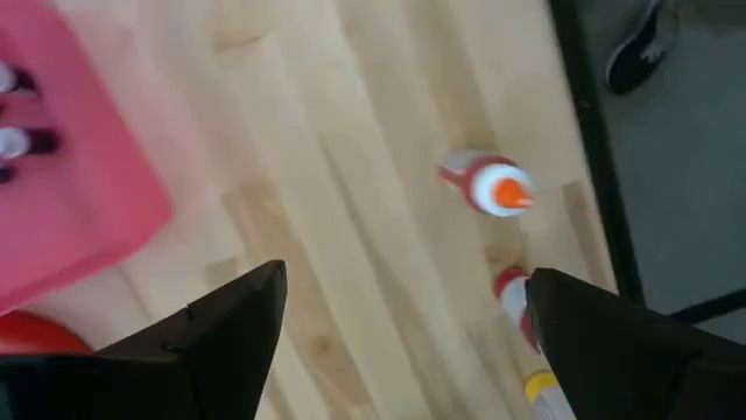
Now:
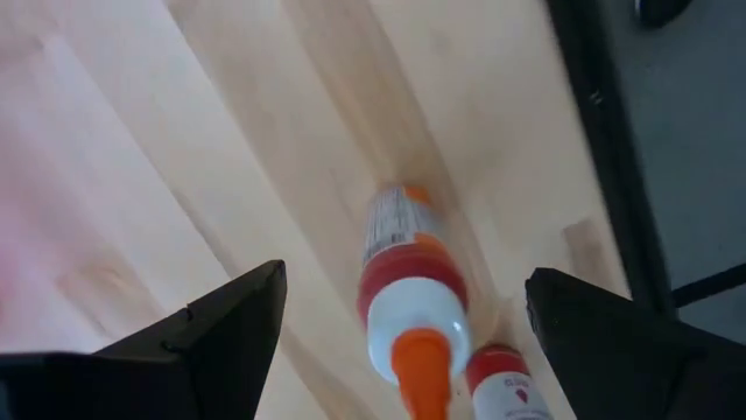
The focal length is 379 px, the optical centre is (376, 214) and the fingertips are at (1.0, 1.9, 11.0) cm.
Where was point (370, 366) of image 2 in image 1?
[430, 276]
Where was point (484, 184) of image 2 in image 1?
[517, 152]
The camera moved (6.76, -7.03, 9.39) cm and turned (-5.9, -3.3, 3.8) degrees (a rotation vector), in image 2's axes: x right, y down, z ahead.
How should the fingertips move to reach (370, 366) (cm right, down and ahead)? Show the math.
Same point in image 1: (430, 276)
Lens distortion: small
Corrected for the turn = (430, 276) rotated by (5.9, 3.3, -3.8) degrees = (454, 232)
Disparity in y = 232 - 366 = -134 px
Pixels from centre = 232 - 214 = 18 px
Depth = (focal length × move down - pixels from centre × move ahead) / disparity = (379 × (-7.03) - 18 × 9.39) / (-134) = (-2664.37 - 169.02) / (-134) = -2833.39 / (-134) = 21.1 cm
Right of the camera = (x - centre x) × depth / focal length = (370 - 376) × 21.1 / 379 = -0.3 cm
Down from the camera = (y - centre y) × depth / focal length = (366 - 214) × 21.1 / 379 = 8.5 cm
From the fingertips = (right, down, depth) - fingertips = (-0.3, 8.5, 21.1) - (1.0, 1.9, 11.0) = (-1.3, 6.6, 10.1) cm
Between the fingers? no
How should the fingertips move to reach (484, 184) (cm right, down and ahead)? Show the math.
Same point in image 1: (517, 152)
Lens distortion: small
Corrected for the turn = (517, 152) rotated by (5.9, 3.3, -3.8) degrees = (540, 99)
Disparity in y = 99 - 184 = -85 px
Pixels from centre = 99 - 214 = -115 px
Depth = (focal length × move down - pixels from centre × move ahead) / disparity = (379 × (-7.03) - (-115) × 9.39) / (-85) = (-2664.37 - (-1079.85)) / (-85) = -1584.52 / (-85) = 18.6 cm
Right of the camera = (x - centre x) × depth / focal length = (484 - 376) × 18.6 / 379 = 5.3 cm
Down from the camera = (y - centre y) × depth / focal length = (184 - 214) × 18.6 / 379 = -1.5 cm
From the fingertips = (right, down, depth) - fingertips = (5.3, -1.5, 18.6) - (1.0, 1.9, 11.0) = (4.3, -3.4, 7.6) cm
Between the fingers? no
